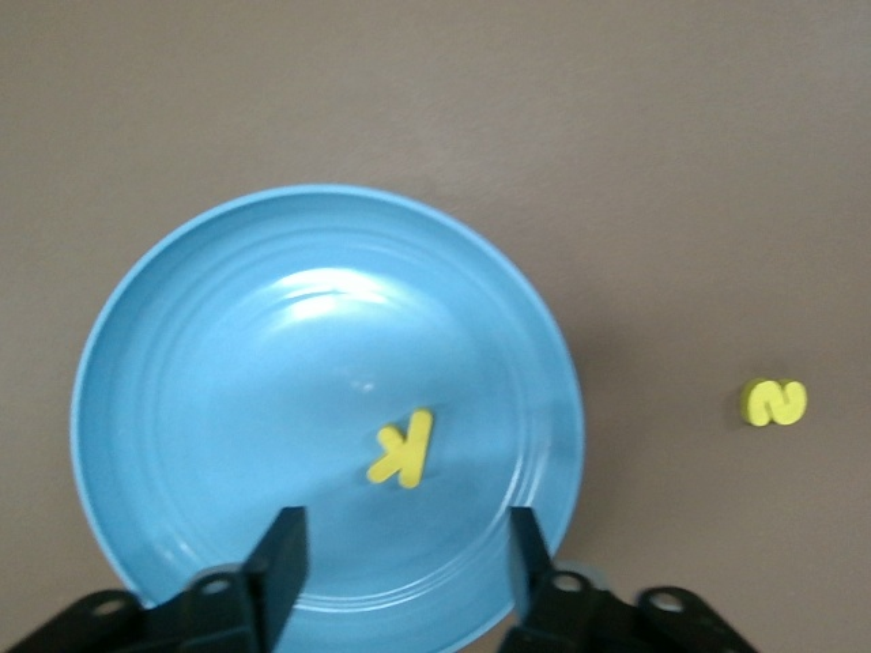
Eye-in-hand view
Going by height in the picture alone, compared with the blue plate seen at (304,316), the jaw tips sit lower.
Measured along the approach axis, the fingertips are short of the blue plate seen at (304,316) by 0.06 m.
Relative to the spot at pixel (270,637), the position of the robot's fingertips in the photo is higher.
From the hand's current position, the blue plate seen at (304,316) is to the left.
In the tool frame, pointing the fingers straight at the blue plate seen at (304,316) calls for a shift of 0.05 m left and 0.06 m up.
